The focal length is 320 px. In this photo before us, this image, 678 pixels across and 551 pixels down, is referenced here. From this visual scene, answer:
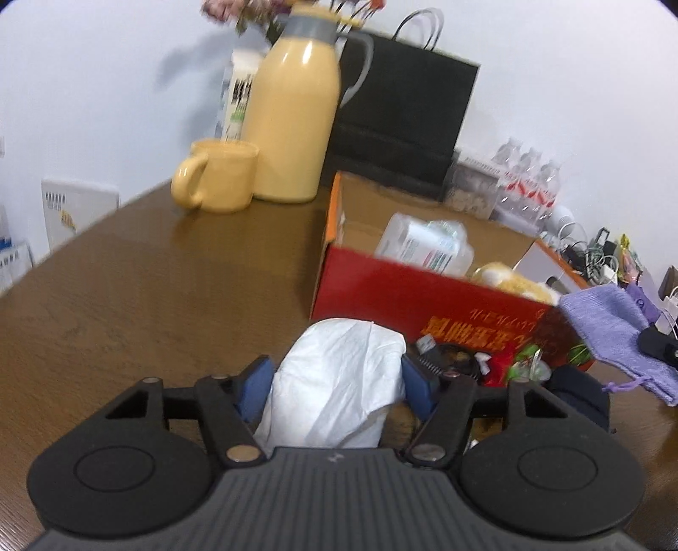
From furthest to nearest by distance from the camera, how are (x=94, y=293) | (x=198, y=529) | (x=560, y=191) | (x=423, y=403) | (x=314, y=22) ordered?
(x=560, y=191) → (x=314, y=22) → (x=94, y=293) → (x=423, y=403) → (x=198, y=529)

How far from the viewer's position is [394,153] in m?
0.544

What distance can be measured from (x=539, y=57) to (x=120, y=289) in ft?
2.873

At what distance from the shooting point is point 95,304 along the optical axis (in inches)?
7.62

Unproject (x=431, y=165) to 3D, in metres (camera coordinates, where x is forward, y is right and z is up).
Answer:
(0.545, 0.177, 0.219)

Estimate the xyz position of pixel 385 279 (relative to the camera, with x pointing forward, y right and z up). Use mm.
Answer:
(212, 33, 2)

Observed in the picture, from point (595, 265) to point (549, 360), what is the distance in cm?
61.8

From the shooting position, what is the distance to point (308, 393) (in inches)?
4.94

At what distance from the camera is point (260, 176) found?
42.9cm

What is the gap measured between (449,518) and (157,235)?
1.129ft

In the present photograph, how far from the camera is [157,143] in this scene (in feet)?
2.148

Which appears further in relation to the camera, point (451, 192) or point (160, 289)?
point (451, 192)

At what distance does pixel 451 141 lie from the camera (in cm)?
51.8

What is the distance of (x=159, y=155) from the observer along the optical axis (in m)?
0.671

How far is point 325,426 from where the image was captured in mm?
116

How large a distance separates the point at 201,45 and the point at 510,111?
2.389 ft

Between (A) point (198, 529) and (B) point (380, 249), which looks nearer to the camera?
(A) point (198, 529)

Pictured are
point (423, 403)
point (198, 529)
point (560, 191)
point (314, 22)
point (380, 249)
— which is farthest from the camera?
point (560, 191)

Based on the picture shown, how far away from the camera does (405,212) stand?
41.5 centimetres

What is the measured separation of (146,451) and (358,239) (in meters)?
0.369

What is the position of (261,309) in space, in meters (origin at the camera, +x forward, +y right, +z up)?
(0.244, -0.059, -0.021)

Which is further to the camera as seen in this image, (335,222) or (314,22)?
(314,22)

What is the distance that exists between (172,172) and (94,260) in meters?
0.562
